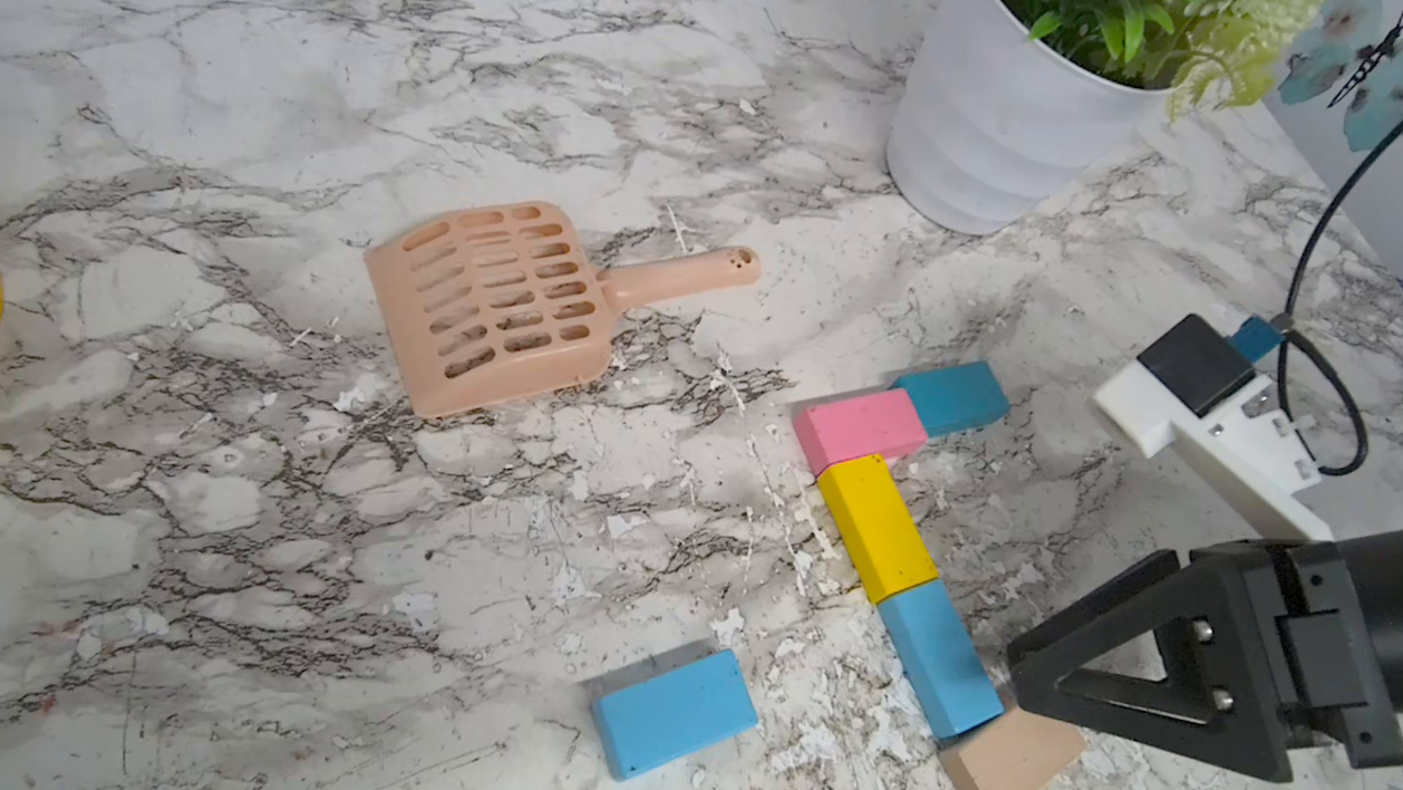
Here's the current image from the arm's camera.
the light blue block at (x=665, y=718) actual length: 6cm
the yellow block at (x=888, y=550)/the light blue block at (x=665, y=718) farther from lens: The yellow block
